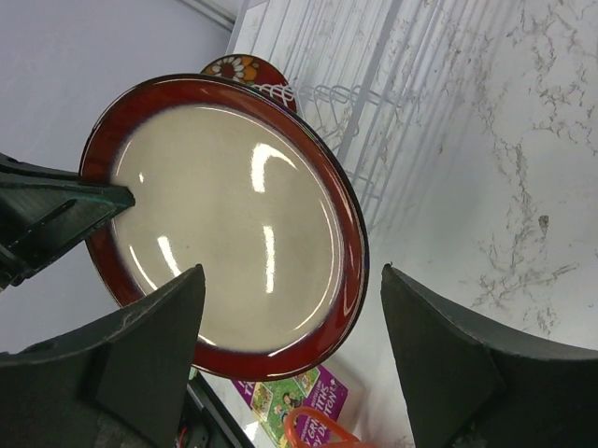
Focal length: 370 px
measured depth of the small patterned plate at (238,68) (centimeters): 51.5
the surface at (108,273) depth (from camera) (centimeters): 26.9
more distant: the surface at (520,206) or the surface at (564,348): surface at (520,206)
